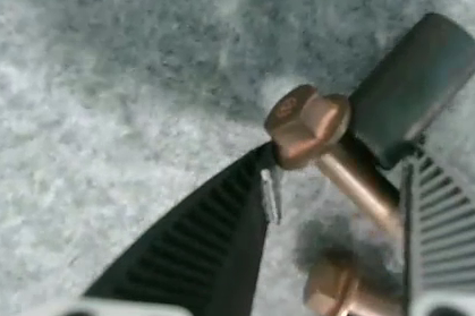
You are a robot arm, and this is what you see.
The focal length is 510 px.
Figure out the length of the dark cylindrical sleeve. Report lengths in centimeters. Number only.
3.4

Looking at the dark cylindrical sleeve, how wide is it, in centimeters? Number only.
1.8

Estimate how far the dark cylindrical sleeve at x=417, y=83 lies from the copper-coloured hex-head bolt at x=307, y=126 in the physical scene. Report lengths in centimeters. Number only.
2.9

